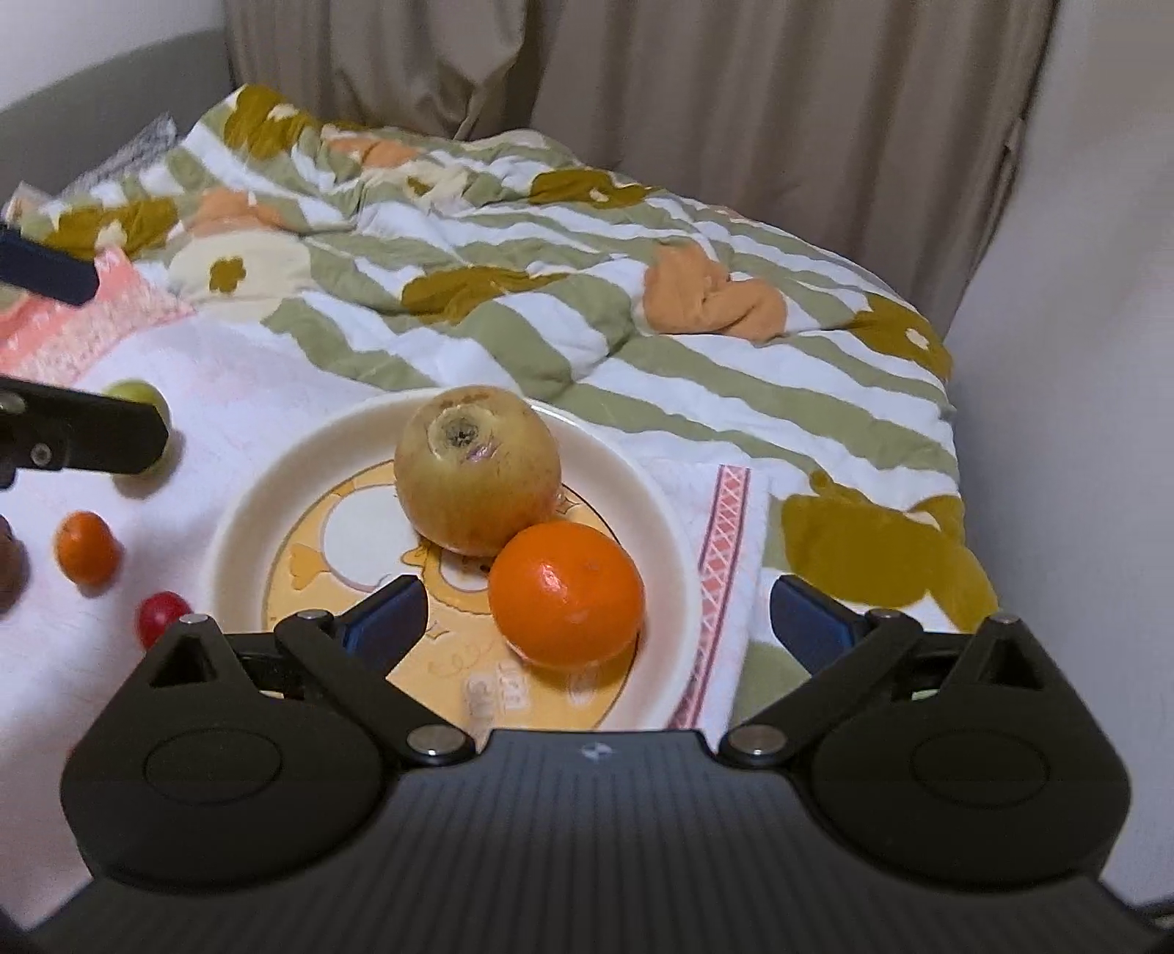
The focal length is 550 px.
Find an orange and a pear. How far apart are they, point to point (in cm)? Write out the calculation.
Orange: pixel (566, 595), depth ≈ 18.5 cm
Pear: pixel (478, 470), depth ≈ 20.1 cm
Difference across the image ≈ 5.4 cm
Depth difference = 20.1 - 18.5 = 1.6 cm
Total distance = √(difference across the image² + depth difference²) = √(5.4² + 1.6²) = 5.6 cm
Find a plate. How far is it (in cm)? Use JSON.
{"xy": [676, 558], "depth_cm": 21.8}
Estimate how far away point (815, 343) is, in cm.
73.4
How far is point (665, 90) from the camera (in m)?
1.044
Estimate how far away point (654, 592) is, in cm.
22.0
